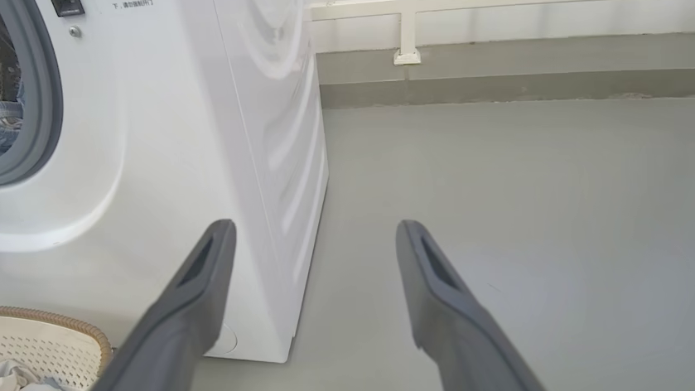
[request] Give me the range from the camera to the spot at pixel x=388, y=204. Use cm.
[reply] ~74.0 centimeters
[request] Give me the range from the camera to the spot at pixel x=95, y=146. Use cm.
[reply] ~32.7 centimeters
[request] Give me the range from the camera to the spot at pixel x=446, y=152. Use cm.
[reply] ~84.4 centimeters
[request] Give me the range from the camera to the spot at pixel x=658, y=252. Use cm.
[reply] ~61.3 centimeters
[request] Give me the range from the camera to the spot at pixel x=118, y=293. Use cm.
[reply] ~43.6 centimeters
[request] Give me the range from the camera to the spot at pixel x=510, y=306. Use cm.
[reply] ~56.4 centimeters
